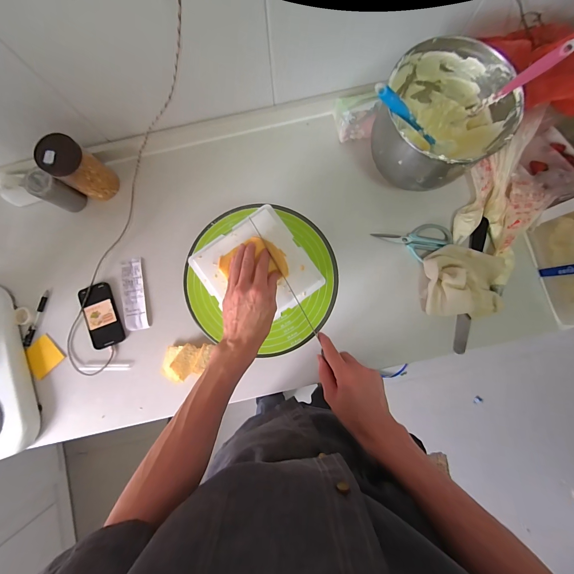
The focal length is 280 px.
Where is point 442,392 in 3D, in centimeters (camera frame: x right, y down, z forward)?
(80.6, 54.7, 145.2)

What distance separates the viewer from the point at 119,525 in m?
0.27

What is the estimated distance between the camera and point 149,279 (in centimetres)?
66.8

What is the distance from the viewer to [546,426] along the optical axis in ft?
4.43

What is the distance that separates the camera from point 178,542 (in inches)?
9.09

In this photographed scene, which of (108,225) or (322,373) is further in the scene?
(108,225)

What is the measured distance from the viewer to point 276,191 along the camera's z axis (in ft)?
2.32

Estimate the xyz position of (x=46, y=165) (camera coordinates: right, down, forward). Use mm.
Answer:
(-480, -243, 561)

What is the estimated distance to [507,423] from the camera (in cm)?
137.4

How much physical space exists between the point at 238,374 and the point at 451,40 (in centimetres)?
66.1

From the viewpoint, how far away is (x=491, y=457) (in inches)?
56.05

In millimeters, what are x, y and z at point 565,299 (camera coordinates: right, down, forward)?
(605, 27, 611)

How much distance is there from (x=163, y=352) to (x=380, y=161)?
635mm

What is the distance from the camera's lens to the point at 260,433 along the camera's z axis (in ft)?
1.49

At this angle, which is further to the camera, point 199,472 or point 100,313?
point 100,313

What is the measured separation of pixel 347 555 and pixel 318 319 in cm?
34.5

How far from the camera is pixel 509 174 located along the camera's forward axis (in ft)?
2.03

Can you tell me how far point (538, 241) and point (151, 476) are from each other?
2.805 feet

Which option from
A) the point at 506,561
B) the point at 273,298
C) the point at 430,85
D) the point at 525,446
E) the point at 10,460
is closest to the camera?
the point at 506,561

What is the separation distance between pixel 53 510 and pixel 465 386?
6.570 feet

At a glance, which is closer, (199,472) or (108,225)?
(199,472)

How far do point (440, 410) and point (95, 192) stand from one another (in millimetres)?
1717

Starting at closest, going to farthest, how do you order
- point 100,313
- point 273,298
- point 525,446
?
point 273,298 < point 100,313 < point 525,446
